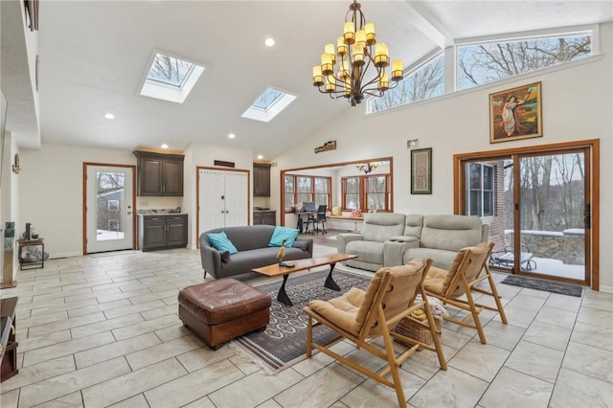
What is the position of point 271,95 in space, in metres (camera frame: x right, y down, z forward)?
(-0.80, -2.48, 6.47)

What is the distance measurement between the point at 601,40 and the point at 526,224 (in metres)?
2.66

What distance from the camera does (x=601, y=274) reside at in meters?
3.80

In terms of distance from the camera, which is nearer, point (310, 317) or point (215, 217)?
point (310, 317)

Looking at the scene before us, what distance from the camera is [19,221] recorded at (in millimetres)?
5562

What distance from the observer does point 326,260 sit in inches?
149

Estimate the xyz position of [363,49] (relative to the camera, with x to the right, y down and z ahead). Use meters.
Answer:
(0.61, -1.65, 3.03)

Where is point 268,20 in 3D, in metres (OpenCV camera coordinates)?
(-0.54, -2.60, 4.02)

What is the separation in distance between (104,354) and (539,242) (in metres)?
5.81

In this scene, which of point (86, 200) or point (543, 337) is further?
point (86, 200)

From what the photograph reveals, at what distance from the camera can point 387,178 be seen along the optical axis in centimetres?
1012

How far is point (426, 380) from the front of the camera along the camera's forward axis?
197 cm

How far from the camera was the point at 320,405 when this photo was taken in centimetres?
174

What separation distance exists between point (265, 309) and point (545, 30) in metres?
5.60

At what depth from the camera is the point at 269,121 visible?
273 inches

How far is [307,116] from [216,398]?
6225 millimetres

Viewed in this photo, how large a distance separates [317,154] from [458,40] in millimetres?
3912

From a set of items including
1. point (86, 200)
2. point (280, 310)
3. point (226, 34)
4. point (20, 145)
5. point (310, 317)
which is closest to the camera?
point (310, 317)

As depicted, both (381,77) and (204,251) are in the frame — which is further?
(204,251)

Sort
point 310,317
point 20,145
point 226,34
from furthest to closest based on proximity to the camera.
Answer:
1. point 20,145
2. point 226,34
3. point 310,317

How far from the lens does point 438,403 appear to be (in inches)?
69.2

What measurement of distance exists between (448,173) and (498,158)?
793 millimetres

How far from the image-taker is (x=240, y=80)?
17.3 feet
